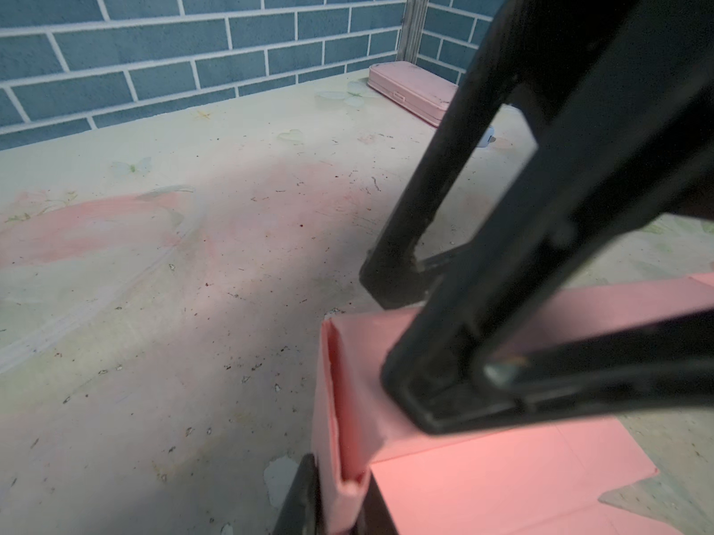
Compute the norm of the vector from pixel <95, 331> to pixel <140, 164>. Use mm. Roughly is fine. Leave out the unit.
Answer:
216
What is the depth value of pixel <70, 392>? Use mm. Roughly is fine. Leave out the unit.
Answer:
160
i need the depth for pixel <261, 497>
Use mm. Roughly is fine. Leave out the unit.
Answer:
140
Report the depth value at pixel <95, 331>. Use mm. Roughly is fine. Leave out the unit.
Answer:
188
Depth-wise, which is further back, pixel <354, 204> or pixel <174, 22>?
Answer:
pixel <174, 22>
